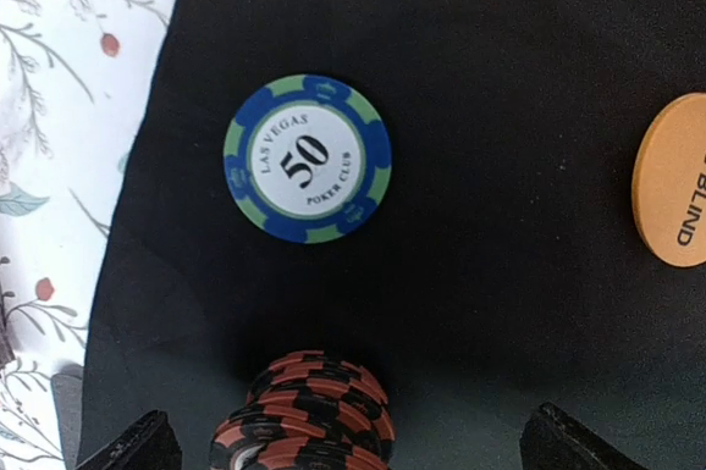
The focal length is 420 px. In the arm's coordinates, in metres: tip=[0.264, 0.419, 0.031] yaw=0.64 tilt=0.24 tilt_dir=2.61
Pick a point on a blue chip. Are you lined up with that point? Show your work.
Blue chip: at (307, 145)
Where the gripper would land: (350, 436)
Gap right in the picture ≈ -0.010 m
Gap up in the picture ≈ 0.069 m
Picture right, in the arm's axes = (cos(yaw), sin(yaw)) = (cos(0.64), sin(0.64)) = (0.802, 0.597)
Picture up, in the arm's axes = (-sin(yaw), cos(yaw)) = (-0.597, 0.802)
Move = gap right × picture right + gap up × picture up = -0.010 × (0.802, 0.597) + 0.069 × (-0.597, 0.802) = (-0.049, 0.049) m
Goal = tip + move = (0.264, 0.419) + (-0.049, 0.049) = (0.215, 0.468) m
Length of the move = √((-0.049)² + 0.049²) = 0.069 m
Lined up (within 0.02 m)? 0.069 ≥ 0.02, so no
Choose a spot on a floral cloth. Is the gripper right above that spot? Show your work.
Floral cloth: at (62, 12)
Where the gripper would land: (350, 436)
Gap right in the picture ≈ -0.085 m
Gap up in the picture ≈ 0.114 m
Picture right, in the arm's axes = (cos(yaw), sin(yaw)) = (cos(0.64), sin(0.64)) = (0.802, 0.597)
Picture up, in the arm's axes = (-sin(yaw), cos(yaw)) = (-0.597, 0.802)
Move = gap right × picture right + gap up × picture up = -0.085 × (0.802, 0.597) + 0.114 × (-0.597, 0.802) = (-0.136, 0.041) m
Goal = tip + move = (0.264, 0.419) + (-0.136, 0.041) = (0.128, 0.460) m
Length of the move = √((-0.136)² + 0.041²) = 0.142 m
Lined up (within 0.02 m)? 0.142 ≥ 0.02, so no
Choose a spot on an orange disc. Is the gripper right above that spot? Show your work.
Orange disc: at (683, 173)
Where the gripper would land: (350, 436)
Gap right in the picture ≈ 0.088 m
Gap up in the picture ≈ 0.064 m
Picture right, in the arm's axes = (cos(yaw), sin(yaw)) = (cos(0.64), sin(0.64)) = (0.802, 0.597)
Picture up, in the arm's axes = (-sin(yaw), cos(yaw)) = (-0.597, 0.802)
Move = gap right × picture right + gap up × picture up = 0.088 × (0.802, 0.597) + 0.064 × (-0.597, 0.802) = (0.032, 0.104) m
Goal = tip + move = (0.264, 0.419) + (0.032, 0.104) = (0.296, 0.523) m
Length of the move = √(0.032² + 0.104²) = 0.109 m
Lined up (within 0.02 m)? 0.109 ≥ 0.02, so no
